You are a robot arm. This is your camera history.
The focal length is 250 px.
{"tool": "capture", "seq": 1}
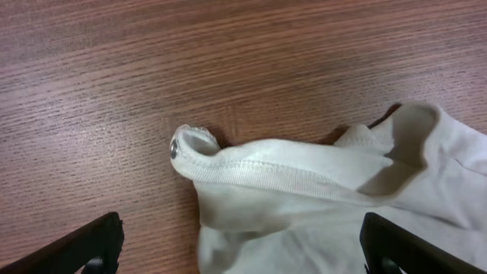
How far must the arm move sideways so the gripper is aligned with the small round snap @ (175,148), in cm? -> left by 3.6 centimetres
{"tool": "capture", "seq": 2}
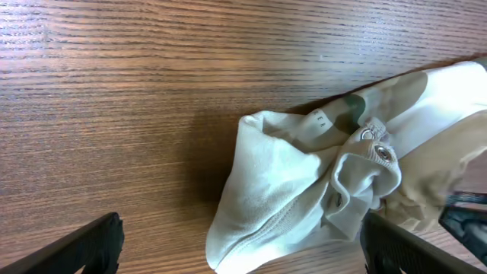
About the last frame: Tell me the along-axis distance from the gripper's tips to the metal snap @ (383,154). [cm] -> roughly 5.9 centimetres
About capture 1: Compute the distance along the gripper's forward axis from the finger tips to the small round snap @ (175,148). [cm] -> roughly 4.5 centimetres
